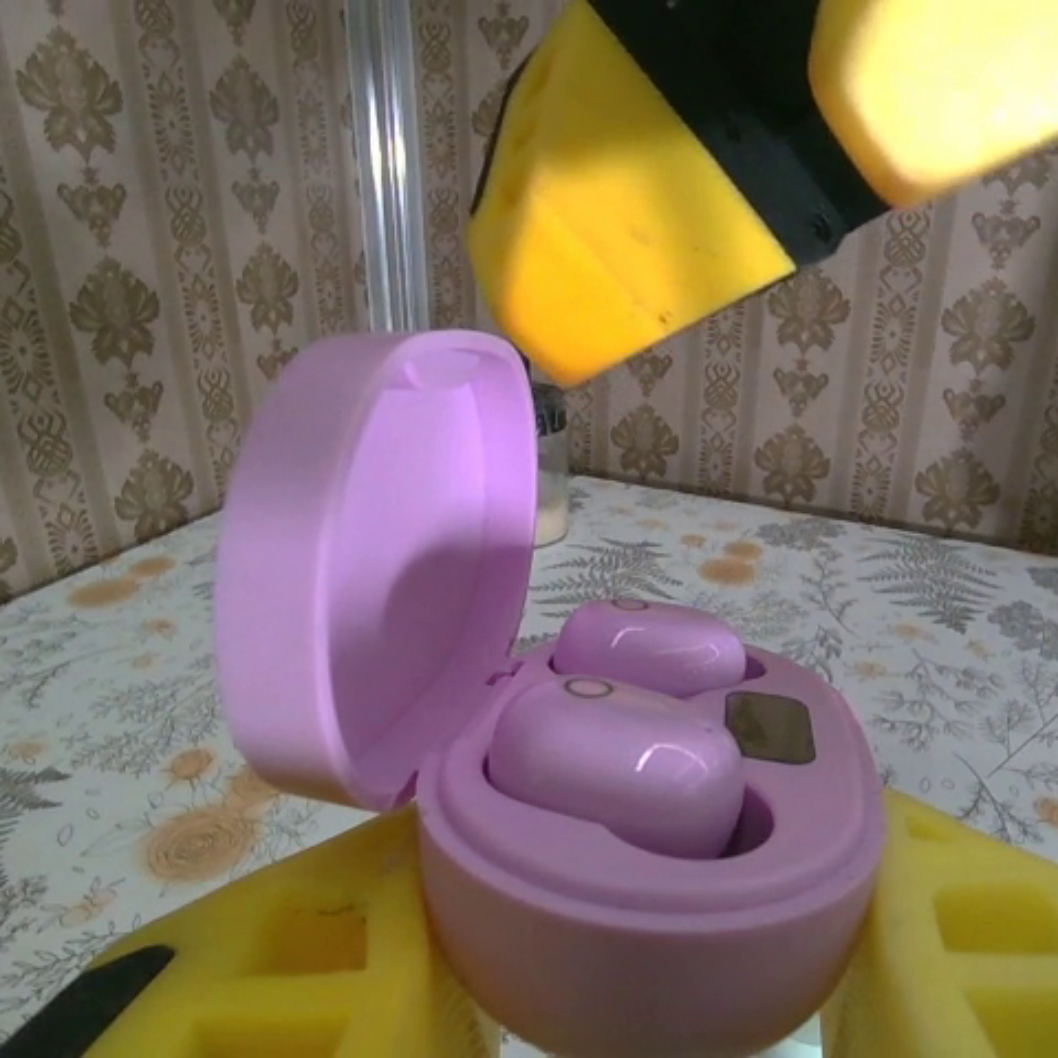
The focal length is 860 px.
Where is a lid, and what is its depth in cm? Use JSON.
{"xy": [373, 574], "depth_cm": 7.9}
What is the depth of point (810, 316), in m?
0.71
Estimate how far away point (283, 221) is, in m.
0.71
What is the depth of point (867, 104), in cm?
7.2
